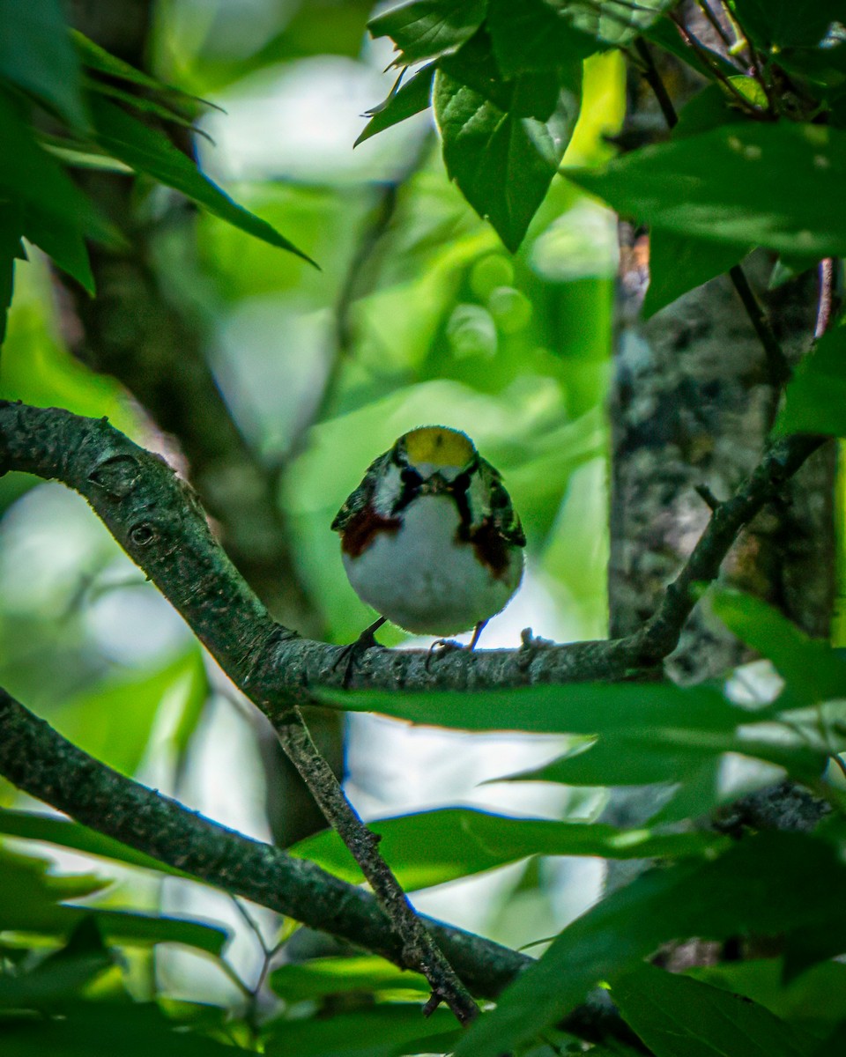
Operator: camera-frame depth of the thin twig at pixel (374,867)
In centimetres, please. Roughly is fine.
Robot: Approx. 44 cm.
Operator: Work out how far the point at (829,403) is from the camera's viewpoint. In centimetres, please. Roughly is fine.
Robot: Approx. 34 cm.
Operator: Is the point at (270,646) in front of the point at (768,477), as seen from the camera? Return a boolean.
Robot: False
